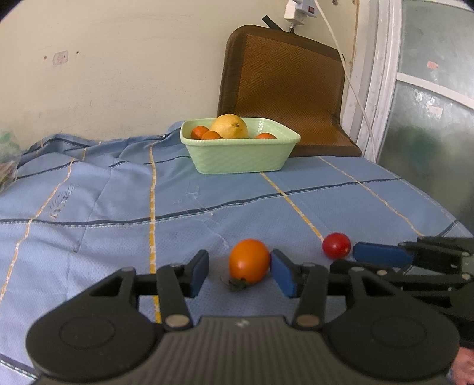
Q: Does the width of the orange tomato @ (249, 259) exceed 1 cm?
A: Yes
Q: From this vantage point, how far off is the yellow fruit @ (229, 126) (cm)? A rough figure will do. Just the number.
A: 33
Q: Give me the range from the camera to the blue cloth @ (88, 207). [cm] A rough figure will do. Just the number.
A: 21
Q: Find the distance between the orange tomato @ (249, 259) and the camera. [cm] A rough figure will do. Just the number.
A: 14
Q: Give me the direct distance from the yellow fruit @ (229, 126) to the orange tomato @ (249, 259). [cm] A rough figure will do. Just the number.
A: 25
